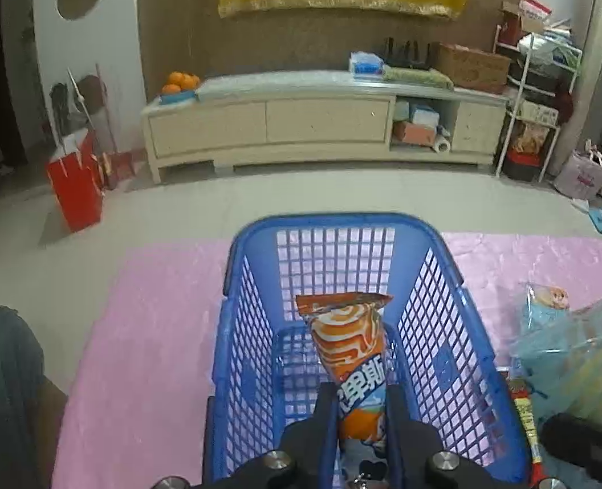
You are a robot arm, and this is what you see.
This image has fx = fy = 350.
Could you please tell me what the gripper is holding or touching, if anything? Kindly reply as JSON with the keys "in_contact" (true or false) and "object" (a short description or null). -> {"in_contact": true, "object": "snack packet"}
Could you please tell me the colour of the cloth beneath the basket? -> Light pink
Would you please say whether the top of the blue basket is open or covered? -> Open at the top
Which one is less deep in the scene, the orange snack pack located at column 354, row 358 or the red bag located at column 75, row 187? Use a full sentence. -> Between the red bag located at column 75, row 187 and the orange snack pack located at column 354, row 358, the nearer to the camera turns out to be the orange snack pack.
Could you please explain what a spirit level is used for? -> A spirit level is used to check whether a surface is perfectly horizontal or vertical.
